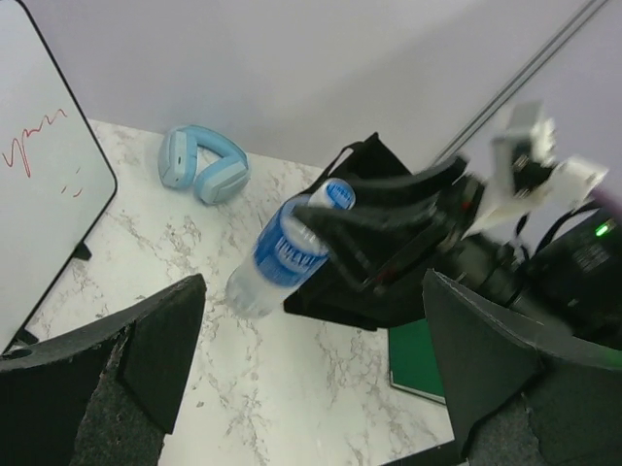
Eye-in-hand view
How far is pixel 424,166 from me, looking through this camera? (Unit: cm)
117.3 centimeters.
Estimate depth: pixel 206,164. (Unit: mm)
831 millimeters.
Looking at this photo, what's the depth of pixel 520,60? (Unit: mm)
916 millimeters.
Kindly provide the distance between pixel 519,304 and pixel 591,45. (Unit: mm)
875 millimeters.
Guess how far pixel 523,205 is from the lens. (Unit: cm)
21.5 centimeters.
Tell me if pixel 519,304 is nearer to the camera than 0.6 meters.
Yes.
